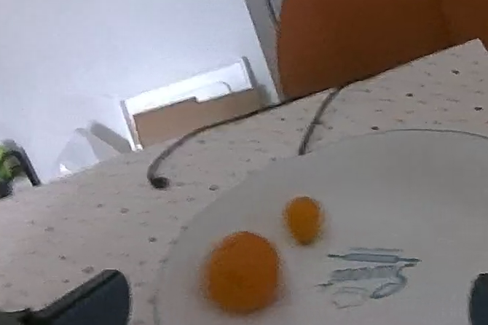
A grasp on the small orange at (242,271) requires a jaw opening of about 0.040 m.
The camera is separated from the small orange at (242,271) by 0.265 m.
